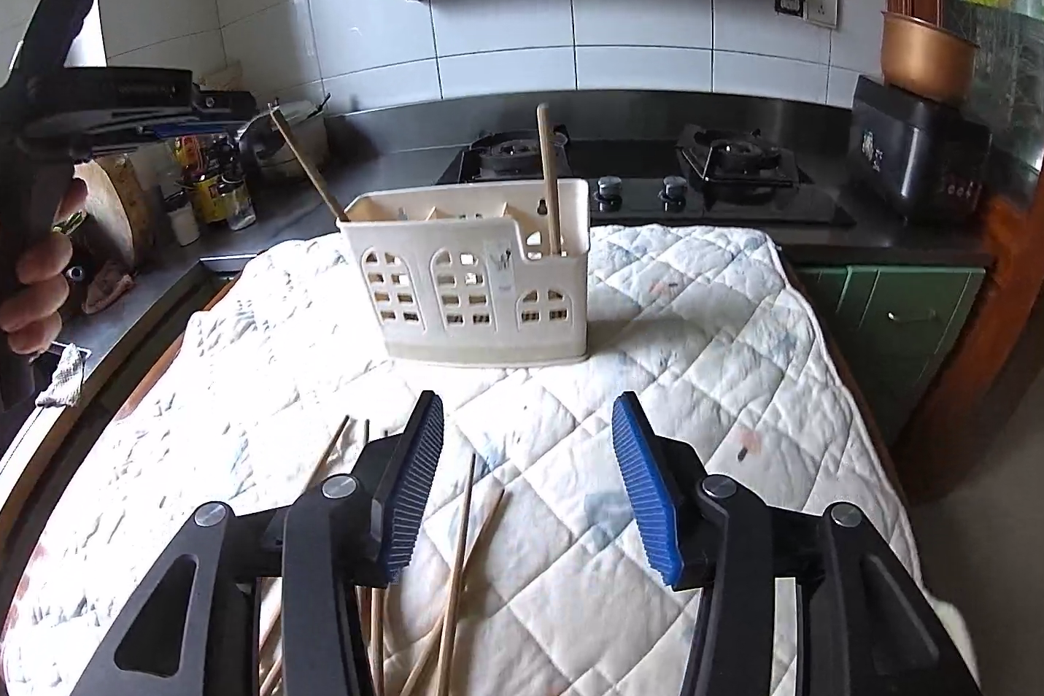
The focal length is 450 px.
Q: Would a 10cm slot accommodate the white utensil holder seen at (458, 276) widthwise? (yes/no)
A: no
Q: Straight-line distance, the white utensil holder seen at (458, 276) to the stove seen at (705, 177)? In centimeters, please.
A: 59.5cm
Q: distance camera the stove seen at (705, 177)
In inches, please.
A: 29.7in
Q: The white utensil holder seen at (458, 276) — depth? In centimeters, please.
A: 34.2cm
